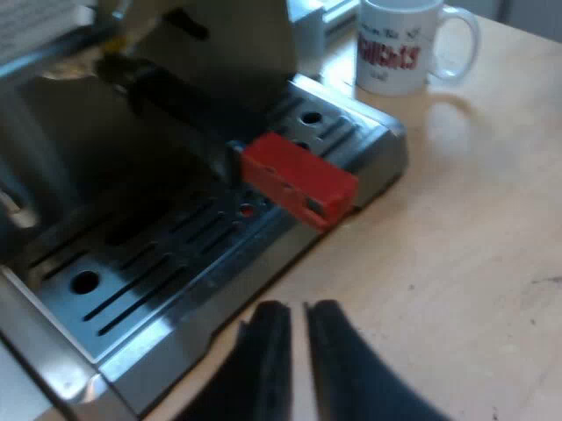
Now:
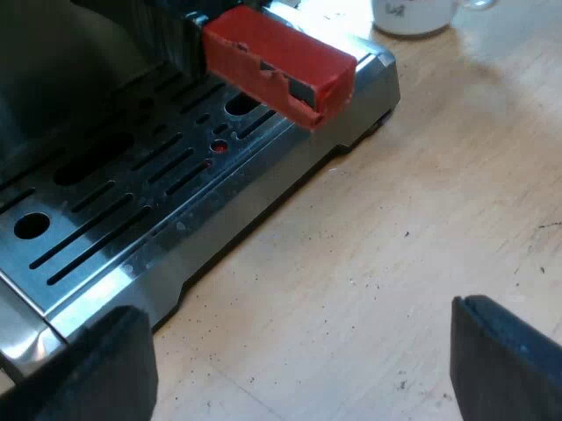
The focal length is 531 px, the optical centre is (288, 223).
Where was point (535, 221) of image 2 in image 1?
[528, 277]
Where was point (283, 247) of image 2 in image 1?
[300, 298]
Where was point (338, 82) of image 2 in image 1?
[342, 198]
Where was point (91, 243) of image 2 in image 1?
[136, 298]
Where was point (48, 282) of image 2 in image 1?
[98, 333]
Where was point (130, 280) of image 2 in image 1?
[168, 331]
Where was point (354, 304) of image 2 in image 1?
hidden
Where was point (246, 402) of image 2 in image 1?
out of view
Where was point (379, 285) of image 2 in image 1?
[386, 335]
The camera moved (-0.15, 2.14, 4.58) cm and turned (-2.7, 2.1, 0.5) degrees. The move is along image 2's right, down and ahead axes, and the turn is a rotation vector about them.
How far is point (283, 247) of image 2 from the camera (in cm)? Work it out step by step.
In image 1: (300, 298)
Lens distortion: small
Corrected for the turn = (300, 298) rotated by (2.7, -2.1, -0.5) degrees = (281, 273)
Disparity in y = 273 - 247 = 26 px
Pixels from centre = 273 - 223 = 50 px
Depth = (focal length · move down - pixels from centre · move ahead) / disparity = (531 · 2.14 - 50 · 4.58) / 26 = (1136.34 - 229) / 26 = 907.34 / 26 = 34.9 cm
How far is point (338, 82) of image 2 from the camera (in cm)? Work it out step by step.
In image 1: (342, 198)
Lens distortion: small
Corrected for the turn = (342, 198) rotated by (2.7, -2.1, -0.5) degrees = (322, 173)
Disparity in y = 173 - 82 = 91 px
Pixels from centre = 173 - 223 = -50 px
Depth = (focal length · move down - pixels from centre · move ahead) / disparity = (531 · 2.14 - (-50) · 4.58) / 91 = (1136.34 - (-229)) / 91 = 1365.34 / 91 = 15.0 cm
